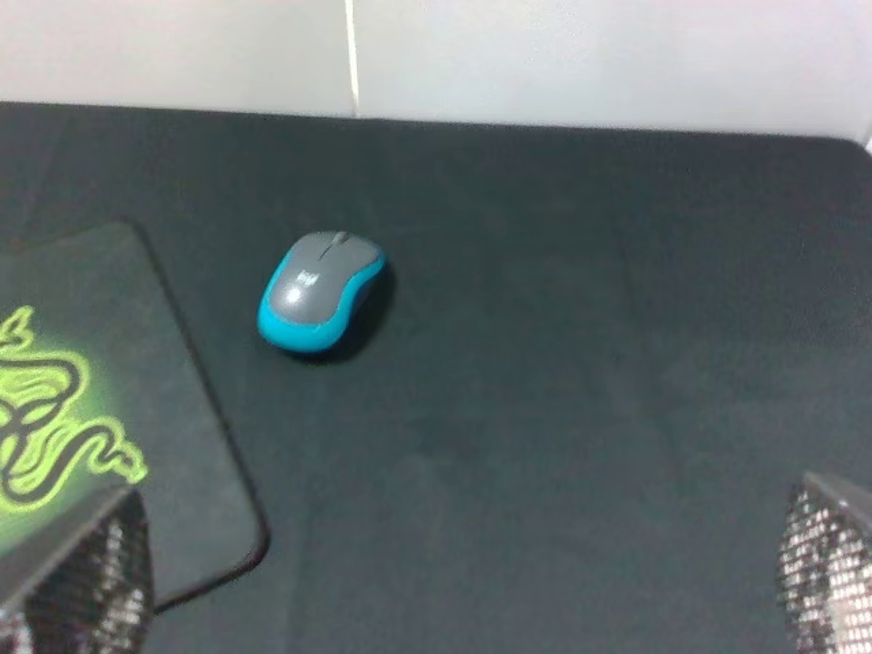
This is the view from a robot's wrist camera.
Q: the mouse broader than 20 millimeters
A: Yes
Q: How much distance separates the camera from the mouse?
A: 491 millimeters
